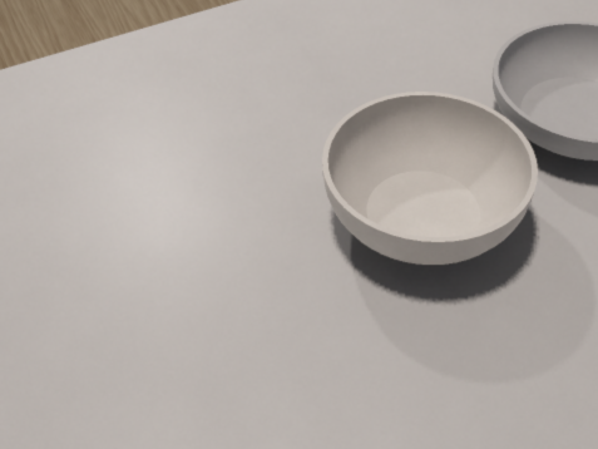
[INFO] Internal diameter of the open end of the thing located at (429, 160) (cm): 11 cm
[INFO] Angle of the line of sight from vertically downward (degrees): 41 degrees
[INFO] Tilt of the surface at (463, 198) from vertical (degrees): 90 degrees
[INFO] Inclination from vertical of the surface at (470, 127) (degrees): 16 degrees
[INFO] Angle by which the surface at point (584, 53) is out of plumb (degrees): 38 degrees
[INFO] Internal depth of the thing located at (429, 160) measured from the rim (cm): 4 cm
